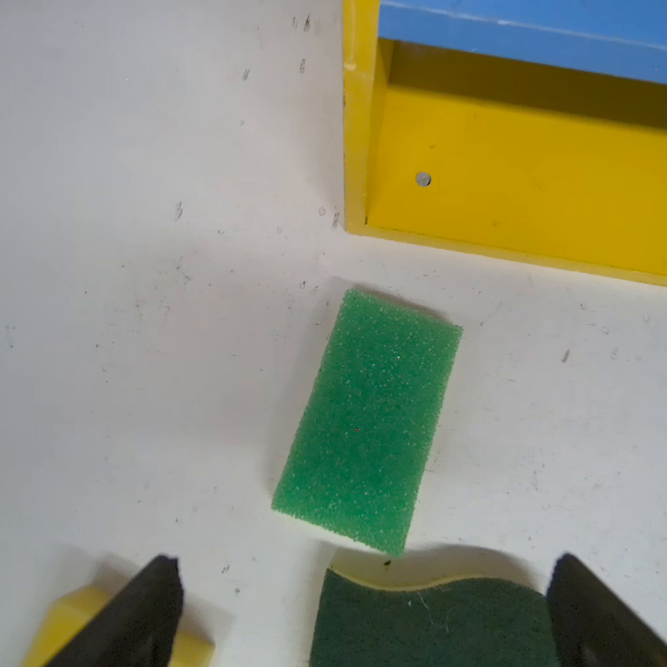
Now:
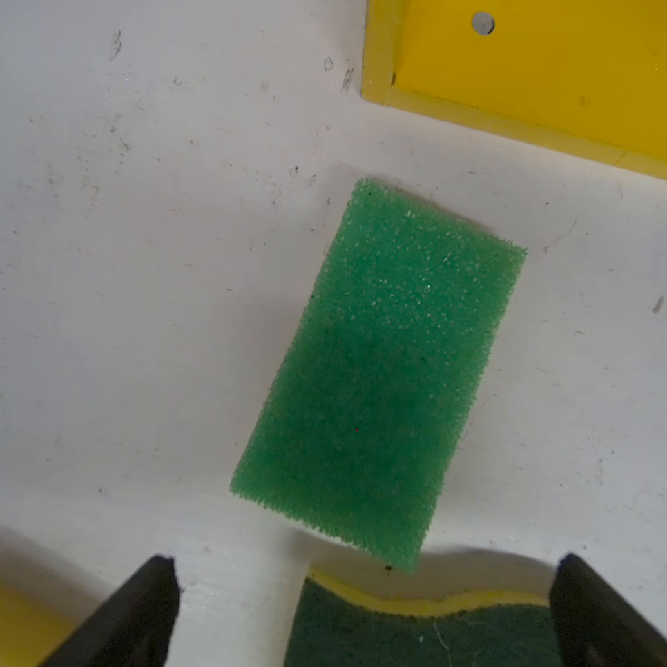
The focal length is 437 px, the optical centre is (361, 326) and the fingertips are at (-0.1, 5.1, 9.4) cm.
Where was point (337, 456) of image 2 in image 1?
[343, 478]
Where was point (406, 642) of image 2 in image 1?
[399, 606]
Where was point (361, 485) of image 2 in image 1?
[361, 497]
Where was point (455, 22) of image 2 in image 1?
[404, 179]
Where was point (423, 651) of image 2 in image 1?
[411, 611]
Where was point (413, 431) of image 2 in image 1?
[394, 457]
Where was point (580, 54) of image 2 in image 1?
[491, 193]
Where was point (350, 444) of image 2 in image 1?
[352, 469]
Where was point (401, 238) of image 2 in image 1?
[377, 326]
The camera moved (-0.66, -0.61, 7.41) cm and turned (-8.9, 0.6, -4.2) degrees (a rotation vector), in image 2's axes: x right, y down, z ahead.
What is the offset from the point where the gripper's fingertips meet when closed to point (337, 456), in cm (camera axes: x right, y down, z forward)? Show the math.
Match in image 1: (343, 478)
Lens distortion: small, but non-square pixels can throw off triangulation
Depth by eye ≈ 14.6 cm
Right of the camera ≈ -0.8 cm
Down from the camera ≈ 4.1 cm
From the fingertips = (right, down, depth) - fingertips = (-0.8, 4.1, 14.6) - (-0.1, 5.1, 9.4) = (-0.7, -1.0, 5.2) cm
Would the fingertips close on that exact spot? no
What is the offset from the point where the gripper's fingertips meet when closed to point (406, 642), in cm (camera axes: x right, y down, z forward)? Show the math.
Match in image 1: (399, 606)
Lens distortion: small
With the camera's turn undone = (399, 606) rotated by (8.9, -0.6, 4.2) degrees = (375, 520)
Parallax in y = 520 - 642 = -122 px
Pixels from centre = 520 - 326 = 194 px
Depth = (focal length · move down - pixels from centre · move ahead) / parallax = (437 · (-0.61) - 194 · 7.41) / (-122) = (-266.57 - 1437.54) / (-122) = -1704.11 / (-122) = 14.0 cm
Right of the camera ≈ 1.5 cm
Down from the camera ≈ 9.5 cm
From the fingertips = (right, down, depth) - fingertips = (1.5, 9.5, 14.0) - (-0.1, 5.1, 9.4) = (1.6, 4.4, 4.6) cm
Would the fingertips close on that exact spot? no
